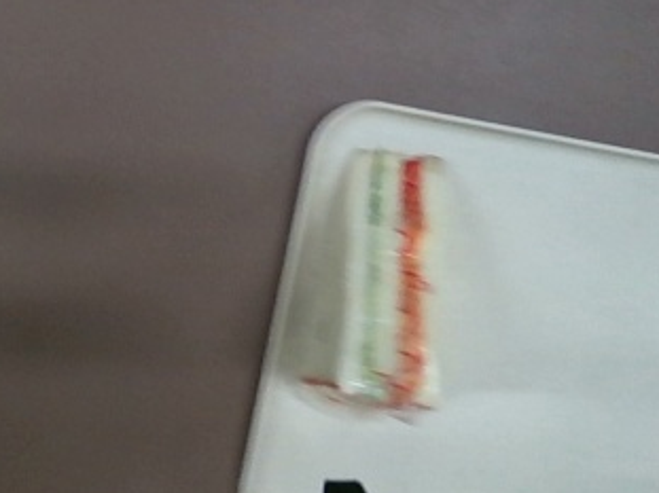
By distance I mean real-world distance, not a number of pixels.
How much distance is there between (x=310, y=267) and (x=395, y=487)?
138 mm

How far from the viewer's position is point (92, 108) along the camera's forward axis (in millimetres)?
447

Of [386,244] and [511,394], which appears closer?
[386,244]

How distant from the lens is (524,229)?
18.85 inches

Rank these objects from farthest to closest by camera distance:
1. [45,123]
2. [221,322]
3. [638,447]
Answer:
[638,447] > [221,322] > [45,123]

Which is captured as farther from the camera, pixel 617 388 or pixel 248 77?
pixel 617 388

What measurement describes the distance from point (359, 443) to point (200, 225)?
0.155m

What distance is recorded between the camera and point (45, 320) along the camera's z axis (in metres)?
0.468

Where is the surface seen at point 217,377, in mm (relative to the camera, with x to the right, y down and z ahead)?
(-66, 76, 484)

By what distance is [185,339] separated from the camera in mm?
478

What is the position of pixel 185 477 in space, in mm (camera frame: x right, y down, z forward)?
(-86, 136, 494)

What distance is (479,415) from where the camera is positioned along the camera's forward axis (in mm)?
497

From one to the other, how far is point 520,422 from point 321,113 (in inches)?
8.22

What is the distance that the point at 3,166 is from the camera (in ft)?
1.469

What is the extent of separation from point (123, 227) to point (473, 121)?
20.4cm

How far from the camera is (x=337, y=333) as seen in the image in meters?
0.471

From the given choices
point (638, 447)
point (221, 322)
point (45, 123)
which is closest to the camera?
point (45, 123)

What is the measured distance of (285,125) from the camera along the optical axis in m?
0.459

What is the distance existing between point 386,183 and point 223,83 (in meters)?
0.106

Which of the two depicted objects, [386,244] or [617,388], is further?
[617,388]

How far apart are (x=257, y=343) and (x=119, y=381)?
84 millimetres

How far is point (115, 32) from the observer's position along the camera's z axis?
440 mm

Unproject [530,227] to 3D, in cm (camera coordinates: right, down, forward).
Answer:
(10.9, -1.2, 47.9)
